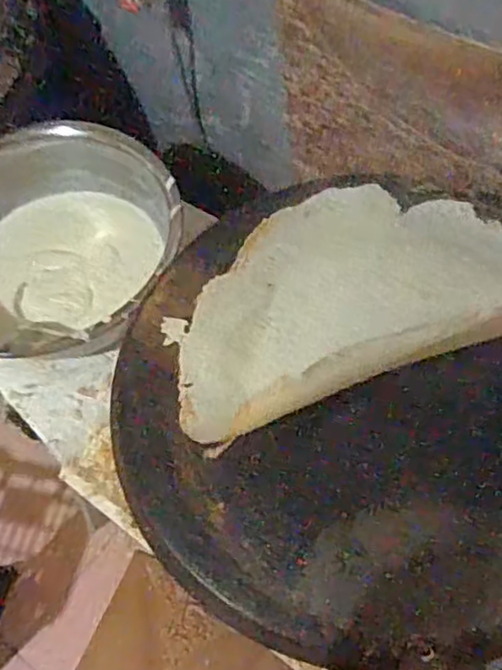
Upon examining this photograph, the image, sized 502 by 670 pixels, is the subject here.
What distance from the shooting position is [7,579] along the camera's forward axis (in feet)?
4.562

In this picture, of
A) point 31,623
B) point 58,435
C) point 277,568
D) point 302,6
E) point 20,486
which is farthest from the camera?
point 20,486

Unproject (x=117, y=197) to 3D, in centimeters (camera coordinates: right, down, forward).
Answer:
(-21.7, -22.2, 110.4)

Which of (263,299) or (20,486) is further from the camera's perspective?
(20,486)

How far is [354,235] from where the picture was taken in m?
0.715

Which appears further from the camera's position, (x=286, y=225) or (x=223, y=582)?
(x=286, y=225)

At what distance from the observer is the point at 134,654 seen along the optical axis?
1.352 metres

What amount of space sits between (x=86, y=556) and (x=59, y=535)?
0.081 metres

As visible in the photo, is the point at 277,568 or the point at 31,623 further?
the point at 31,623

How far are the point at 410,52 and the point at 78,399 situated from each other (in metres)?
0.688

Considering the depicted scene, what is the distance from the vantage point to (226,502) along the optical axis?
59.5 cm

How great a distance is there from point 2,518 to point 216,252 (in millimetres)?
1087

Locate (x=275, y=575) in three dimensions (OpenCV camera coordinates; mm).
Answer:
(23, 225, 575)

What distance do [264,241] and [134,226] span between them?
432 mm

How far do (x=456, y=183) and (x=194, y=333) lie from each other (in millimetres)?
452

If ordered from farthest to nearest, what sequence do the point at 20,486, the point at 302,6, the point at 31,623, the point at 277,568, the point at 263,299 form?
the point at 20,486 → the point at 31,623 → the point at 302,6 → the point at 263,299 → the point at 277,568

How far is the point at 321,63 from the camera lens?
91.3 centimetres

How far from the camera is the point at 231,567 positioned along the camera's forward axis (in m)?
0.581

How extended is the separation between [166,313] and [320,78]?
1.474 feet

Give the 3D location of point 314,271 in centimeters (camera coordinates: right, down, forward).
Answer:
(7.2, -6.7, 70.2)

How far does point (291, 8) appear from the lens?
0.885 m

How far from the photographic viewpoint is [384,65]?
0.847 meters

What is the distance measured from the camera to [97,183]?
1109mm
